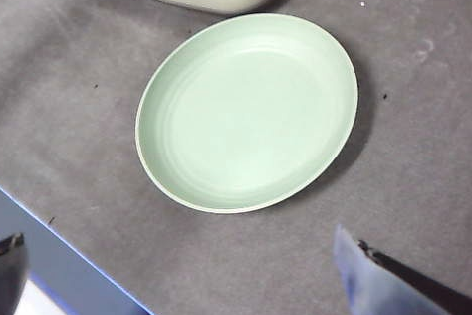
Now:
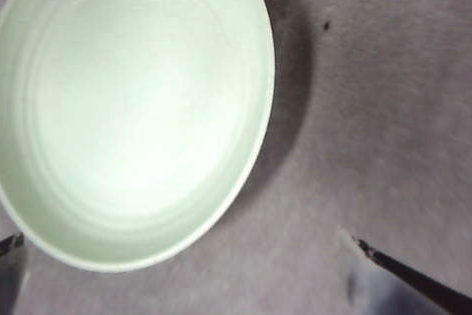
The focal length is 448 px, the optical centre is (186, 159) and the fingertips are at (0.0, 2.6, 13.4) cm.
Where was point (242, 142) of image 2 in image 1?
[325, 149]
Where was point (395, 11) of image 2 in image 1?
[428, 93]
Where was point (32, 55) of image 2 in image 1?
[179, 86]
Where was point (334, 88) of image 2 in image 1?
[386, 128]
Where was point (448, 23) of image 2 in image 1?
[458, 103]
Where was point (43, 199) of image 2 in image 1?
[168, 173]
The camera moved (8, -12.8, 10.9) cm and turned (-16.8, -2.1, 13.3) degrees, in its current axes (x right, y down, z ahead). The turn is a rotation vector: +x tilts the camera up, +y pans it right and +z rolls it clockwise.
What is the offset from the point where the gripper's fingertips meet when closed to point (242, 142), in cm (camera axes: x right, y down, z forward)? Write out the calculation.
In image 1: (325, 149)
Lens distortion: small
Without the rotation = (325, 149) rotated by (16.8, 2.1, -13.3) degrees = (330, -24)
Disparity in y = -24 - 142 = -166 px
Pixels from centre = -24 - 159 = -183 px
Depth = (focal length × move down - pixels from centre × move ahead) / disparity = (448 × (-12.8) - (-183) × 10.9) / (-166) = (-5734.4 - (-1994.7)) / (-166) = -3739.7 / (-166) = 22.5 cm
Right of the camera = (x - centre x) × depth / focal length = (242 - 186) × 22.5 / 448 = 2.8 cm
Down from the camera = (y - centre y) × depth / focal length = (142 - 159) × 22.5 / 448 = -0.9 cm
From the fingertips = (right, down, depth) - fingertips = (2.8, -0.9, 22.5) - (0.0, 2.6, 13.4) = (2.8, -3.5, 9.1) cm
Between the fingers? no
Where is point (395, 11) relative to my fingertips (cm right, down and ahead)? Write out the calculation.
In image 1: (428, 93)
Lens distortion: small
Without the rotation = (428, 93) rotated by (16.8, 2.1, -13.3) degrees = (438, -120)
Disparity in y = -120 - 11 = -131 px
Pixels from centre = -120 - 159 = -279 px
Depth = (focal length × move down - pixels from centre × move ahead) / disparity = (448 × (-12.8) - (-279) × 10.9) / (-131) = (-5734.4 - (-3041.1)) / (-131) = -2693.3 / (-131) = 20.6 cm
Right of the camera = (x - centre x) × depth / focal length = (395 - 186) × 20.6 / 448 = 9.6 cm
Down from the camera = (y - centre y) × depth / focal length = (11 - 159) × 20.6 / 448 = -6.8 cm
From the fingertips = (right, down, depth) - fingertips = (9.6, -6.8, 20.6) - (0.0, 2.6, 13.4) = (9.6, -9.4, 7.2) cm
Between the fingers? no
